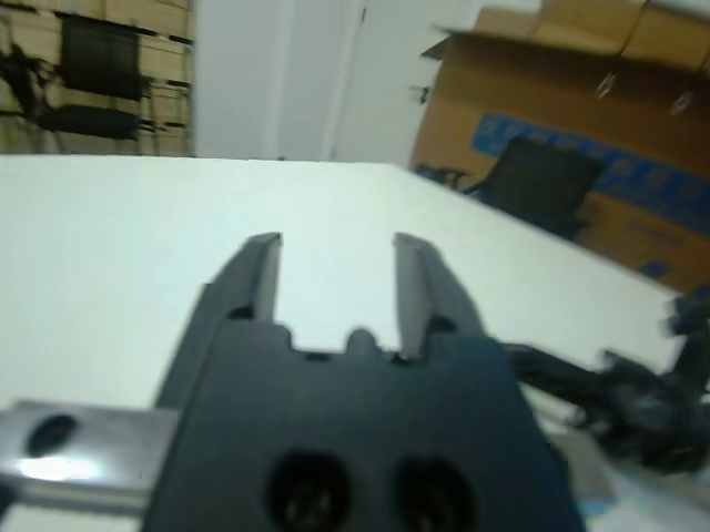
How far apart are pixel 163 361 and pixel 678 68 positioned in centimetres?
210.2

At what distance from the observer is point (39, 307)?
0.801 feet

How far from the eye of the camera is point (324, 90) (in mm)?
3042

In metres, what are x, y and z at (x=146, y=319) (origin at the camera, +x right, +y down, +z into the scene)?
(-0.151, 0.041, 0.258)

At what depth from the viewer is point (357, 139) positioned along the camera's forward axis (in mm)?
3121

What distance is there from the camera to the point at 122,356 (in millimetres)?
227

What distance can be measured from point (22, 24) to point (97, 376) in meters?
3.023

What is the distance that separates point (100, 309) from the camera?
25.6cm

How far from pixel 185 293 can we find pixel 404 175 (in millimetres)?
666

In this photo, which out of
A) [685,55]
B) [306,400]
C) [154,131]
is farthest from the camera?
[154,131]

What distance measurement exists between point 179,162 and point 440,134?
2.017 metres

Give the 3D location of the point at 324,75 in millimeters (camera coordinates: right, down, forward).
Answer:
(-128, -1751, 2970)

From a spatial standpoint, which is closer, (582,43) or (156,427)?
(156,427)

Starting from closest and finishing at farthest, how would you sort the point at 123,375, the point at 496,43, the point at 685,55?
the point at 123,375
the point at 685,55
the point at 496,43

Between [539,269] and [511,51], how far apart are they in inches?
72.62

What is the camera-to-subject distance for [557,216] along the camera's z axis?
4.136 feet

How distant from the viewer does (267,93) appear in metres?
2.828

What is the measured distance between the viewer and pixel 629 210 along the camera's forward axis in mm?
1514

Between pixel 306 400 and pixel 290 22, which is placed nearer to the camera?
pixel 306 400

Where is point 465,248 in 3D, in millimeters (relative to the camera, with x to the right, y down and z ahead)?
(205, -32, 529)

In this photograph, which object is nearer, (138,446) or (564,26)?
(138,446)

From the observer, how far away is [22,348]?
0.699 ft
